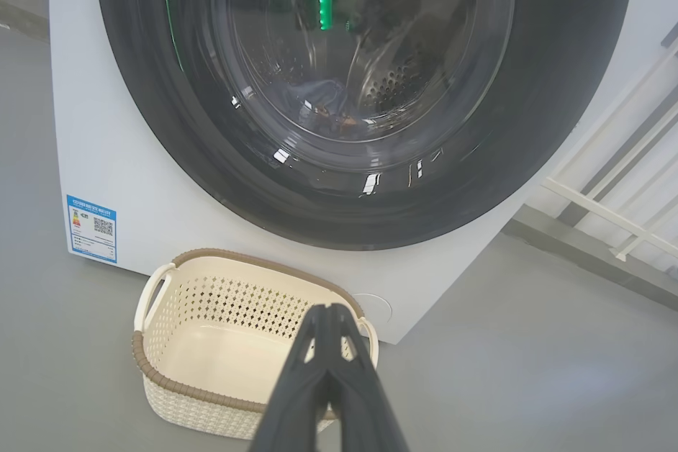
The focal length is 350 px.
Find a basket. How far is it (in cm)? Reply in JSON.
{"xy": [217, 339], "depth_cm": 54.4}
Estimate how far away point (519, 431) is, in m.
0.654
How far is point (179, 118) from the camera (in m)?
0.363
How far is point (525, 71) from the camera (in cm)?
33.0
